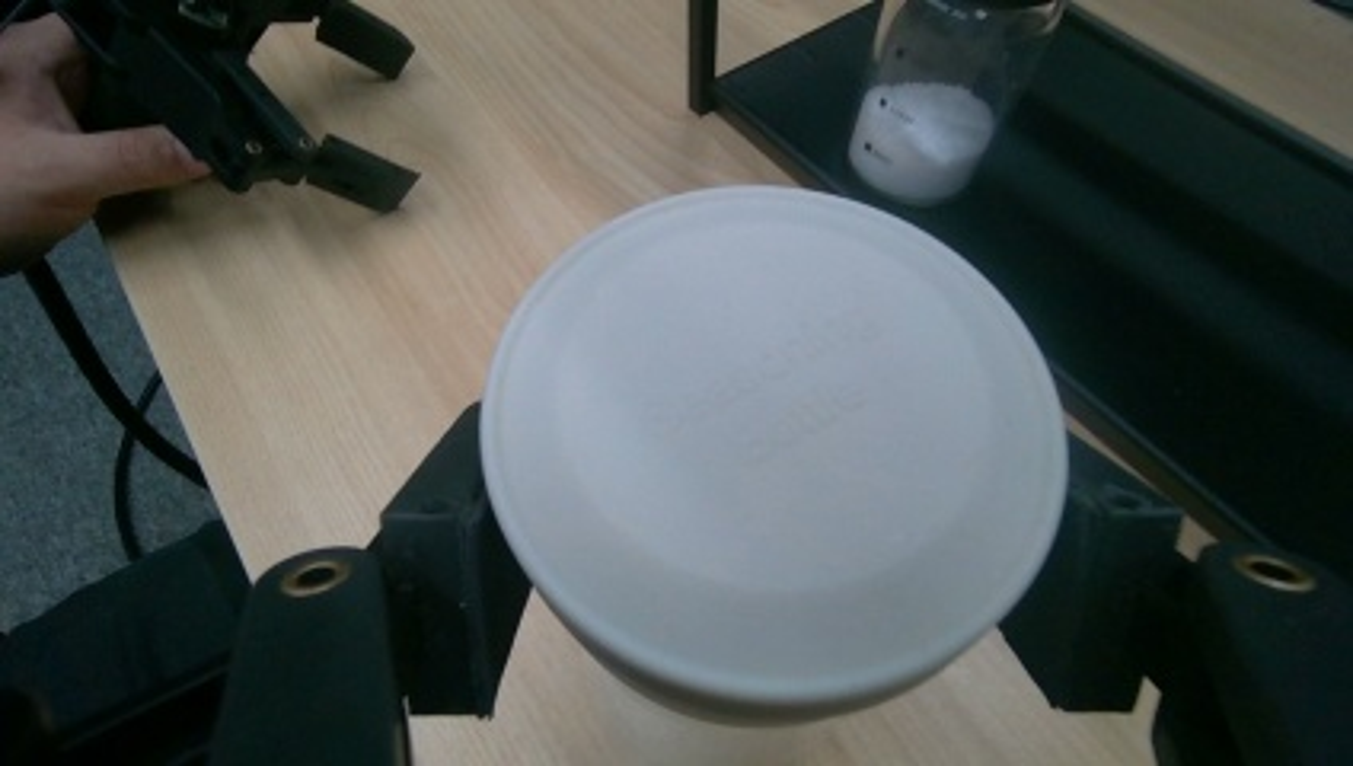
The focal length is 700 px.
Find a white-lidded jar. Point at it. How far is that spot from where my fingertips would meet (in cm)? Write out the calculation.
Where the fingertips would meet: at (730, 424), depth ≈ 11.2 cm
White-lidded jar: at (773, 438), depth ≈ 7.4 cm
Ahead = object depth - fingertip depth = 7.4 - 11.2 = -3.8 cm
Right of the fingertips ≈ 0.2 cm
Down from the fingertips ≈ -0.1 cm
Total distance = sqrt(ahead^2 + right^2 + down^2) = sqrt((-3.8)^2 + 0.2^2 + (-0.1)^2) = 3.8 cm
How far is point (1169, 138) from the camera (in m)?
0.324
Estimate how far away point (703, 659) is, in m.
0.062
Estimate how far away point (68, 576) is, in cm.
80.2
